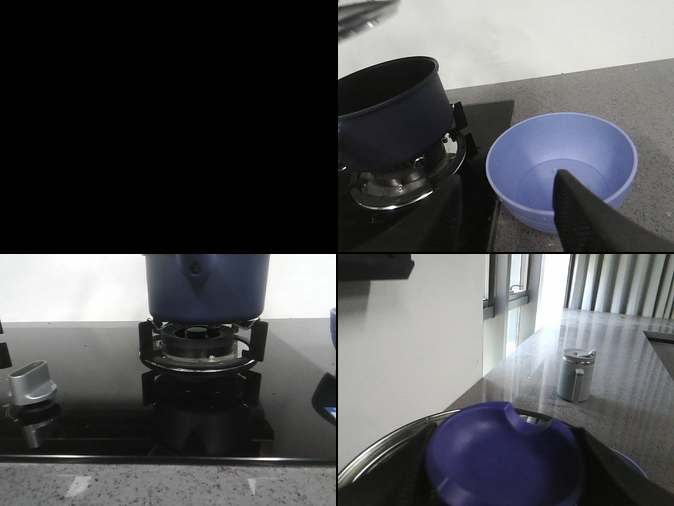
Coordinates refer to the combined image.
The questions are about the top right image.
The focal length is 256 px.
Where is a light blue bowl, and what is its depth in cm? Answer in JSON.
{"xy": [569, 152], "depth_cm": 33.7}
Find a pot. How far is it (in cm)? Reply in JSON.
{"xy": [391, 120], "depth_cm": 27.9}
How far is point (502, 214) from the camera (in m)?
0.302
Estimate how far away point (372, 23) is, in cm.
26.3
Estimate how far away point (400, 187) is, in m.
0.356
